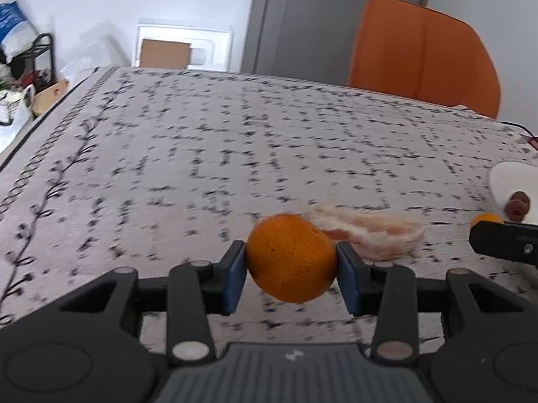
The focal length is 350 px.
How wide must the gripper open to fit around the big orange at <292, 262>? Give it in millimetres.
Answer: I'd estimate 38mm.
